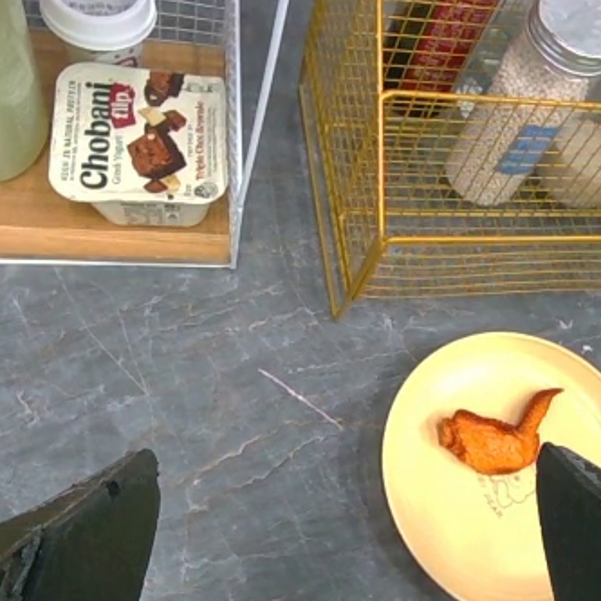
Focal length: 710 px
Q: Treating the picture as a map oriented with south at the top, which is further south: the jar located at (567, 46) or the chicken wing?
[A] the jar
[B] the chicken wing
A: A
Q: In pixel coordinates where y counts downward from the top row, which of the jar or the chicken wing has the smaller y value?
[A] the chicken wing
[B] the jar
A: B
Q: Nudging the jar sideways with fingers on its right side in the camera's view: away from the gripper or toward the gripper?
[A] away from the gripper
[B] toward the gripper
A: B
